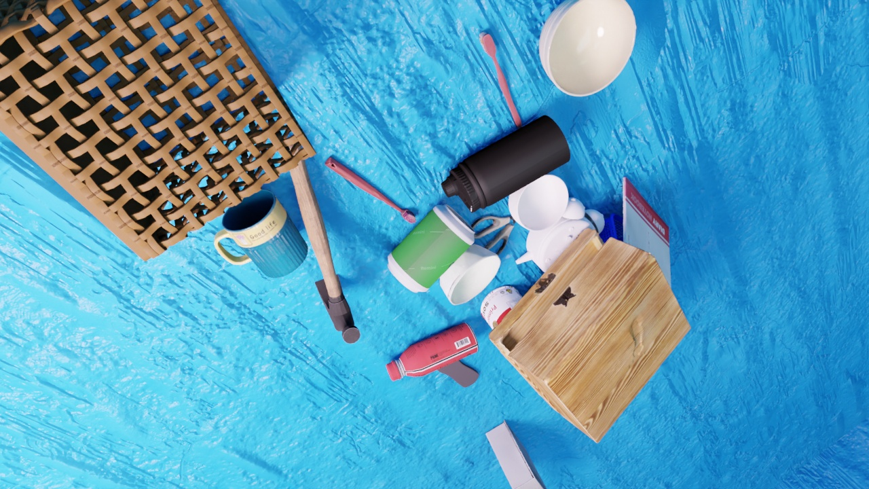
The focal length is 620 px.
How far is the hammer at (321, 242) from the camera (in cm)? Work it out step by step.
Edge pixels: (293, 168), (349, 343)
Actual size across the view ≈ 27.5 cm
Size in pixels = sqrt((349 - 293)^2 + (343 - 168)^2) = 184 px
Depth = focal length * actual size / size in pixels = 620 * 27.5 / 184 = 92.7 cm
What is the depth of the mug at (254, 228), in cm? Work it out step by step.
Edge pixels: (243, 199), (290, 273)
Actual size across the view ≈ 12.7 cm
Size in pixels = sqrt((290 - 243)^2 + (273 - 199)^2) = 88 px
Depth = focal length * actual size / size in pixels = 620 * 12.7 / 88 = 89.5 cm
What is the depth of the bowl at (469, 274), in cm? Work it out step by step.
Edge pixels: (494, 252), (448, 299)
Actual size across the view ≈ 11.6 cm
Size in pixels = sqrt((494 - 448)^2 + (299 - 252)^2) = 66 px
Depth = focal length * actual size / size in pixels = 620 * 11.6 / 66 = 109.0 cm
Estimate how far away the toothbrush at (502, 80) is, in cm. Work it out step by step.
Edge pixels: (482, 32), (521, 125)
Actual size across the view ≈ 15.6 cm
Size in pixels = sqrt((521 - 482)^2 + (125 - 32)^2) = 101 px
Depth = focal length * actual size / size in pixels = 620 * 15.6 / 101 = 95.8 cm
